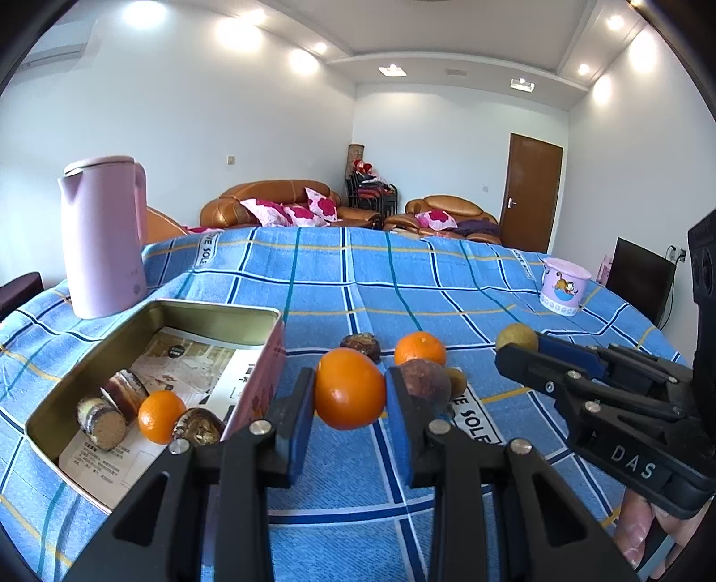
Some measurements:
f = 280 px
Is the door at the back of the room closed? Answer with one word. Yes
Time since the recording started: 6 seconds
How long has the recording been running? 6 seconds
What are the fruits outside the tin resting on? They are on a table covered with a blue checked cloth.
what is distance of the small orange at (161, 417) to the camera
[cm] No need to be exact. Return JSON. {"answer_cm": 13}
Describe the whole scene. A black gripper is holding an orange fruit over a table, with an open tin box, a pink kettle and several round fruits nearby. Another black gripper is on the right with a hand below it. Behind the table is a white-walled room with brown sofas and a brown door.
